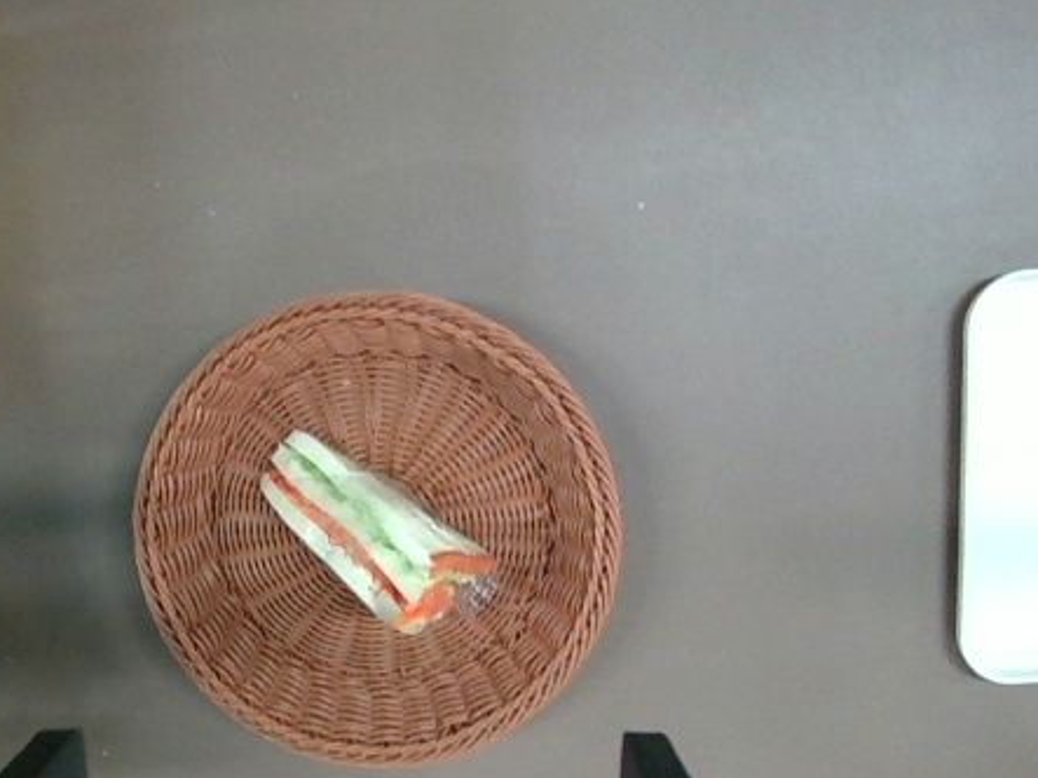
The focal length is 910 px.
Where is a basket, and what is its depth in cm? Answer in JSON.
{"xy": [408, 383], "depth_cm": 56.9}
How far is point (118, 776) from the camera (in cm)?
63.8
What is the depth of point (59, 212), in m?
0.575
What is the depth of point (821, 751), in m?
0.613
